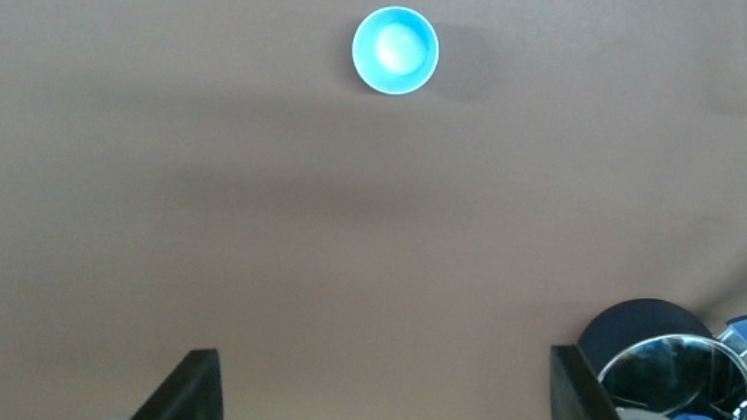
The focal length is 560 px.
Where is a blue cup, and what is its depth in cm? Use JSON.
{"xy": [397, 49], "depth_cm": 57.0}
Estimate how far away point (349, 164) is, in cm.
59.9
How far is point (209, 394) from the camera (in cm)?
14.2
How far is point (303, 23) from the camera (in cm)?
57.2
